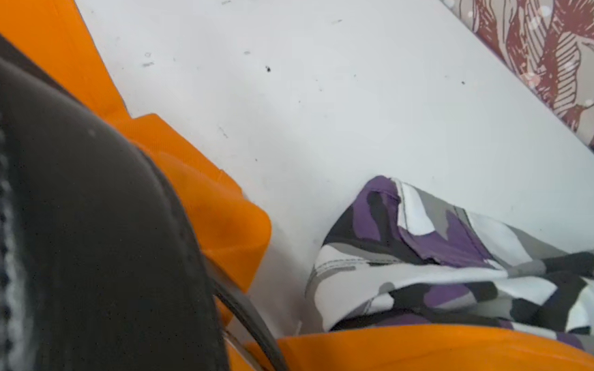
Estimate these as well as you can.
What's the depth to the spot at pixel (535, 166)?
49.5 centimetres
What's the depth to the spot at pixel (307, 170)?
38.2 centimetres
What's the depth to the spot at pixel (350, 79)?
46.0 centimetres
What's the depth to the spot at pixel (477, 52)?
56.0 centimetres
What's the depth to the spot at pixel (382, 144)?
43.3 centimetres
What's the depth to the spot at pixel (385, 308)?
27.4 centimetres
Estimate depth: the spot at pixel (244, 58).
41.9 centimetres
